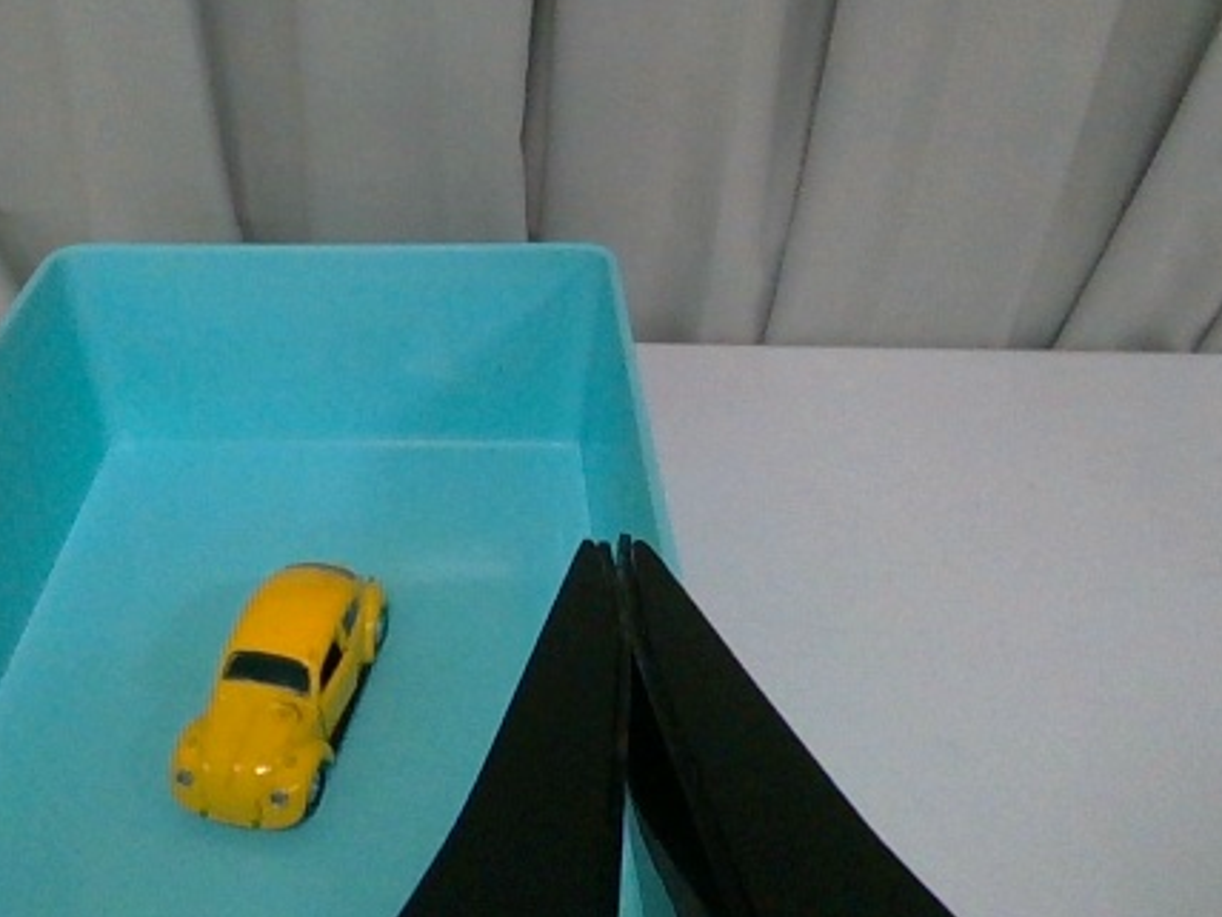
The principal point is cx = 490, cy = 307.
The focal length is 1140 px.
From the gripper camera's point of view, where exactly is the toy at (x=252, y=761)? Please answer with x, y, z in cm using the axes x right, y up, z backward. (-7.1, -13.5, -33.9)
